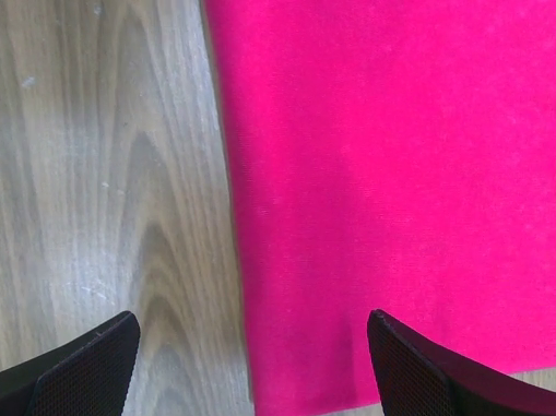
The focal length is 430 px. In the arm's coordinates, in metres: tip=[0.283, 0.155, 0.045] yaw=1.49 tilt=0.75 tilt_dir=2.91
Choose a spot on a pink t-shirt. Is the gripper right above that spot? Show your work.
Pink t-shirt: pixel (421, 144)
Going straight down, the gripper lands at: (243, 304)
Offset right in the image ≈ 0.073 m
Offset up in the image ≈ 0.063 m
Image right, in the arm's axes = (cos(yaw), sin(yaw)) = (cos(1.49), sin(1.49)) = (0.081, 0.997)
Image up, in the arm's axes = (-sin(yaw), cos(yaw)) = (-0.997, 0.081)
Move = offset right * image right + offset up * image up = 0.073 * (0.081, 0.997) + 0.063 * (-0.997, 0.081) = (-0.057, 0.078) m
Goal = tip + move = (0.283, 0.155) + (-0.057, 0.078) = (0.226, 0.233) m
Distance to move = sqrt((-0.057)^2 + 0.078^2) = 0.097 m
Lined up (within 0.02 m)? 0.097 >= 0.02, so no
